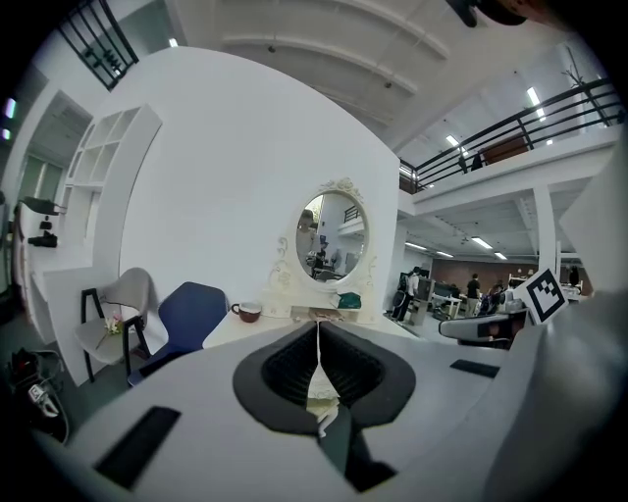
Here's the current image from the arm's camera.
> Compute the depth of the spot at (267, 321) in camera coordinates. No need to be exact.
64 cm
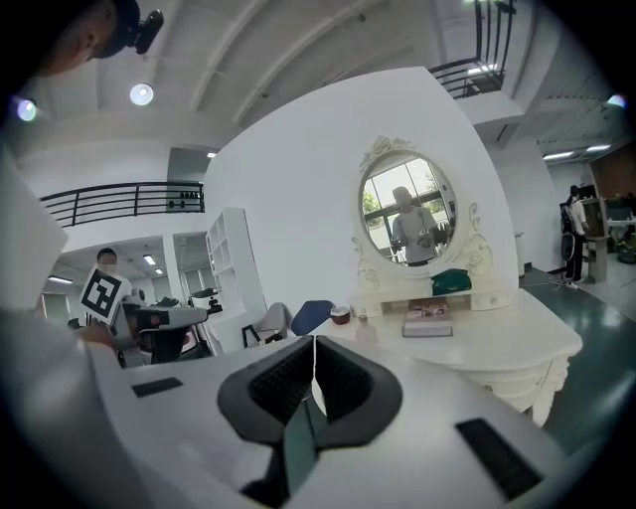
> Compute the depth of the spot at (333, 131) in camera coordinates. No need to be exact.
77 cm
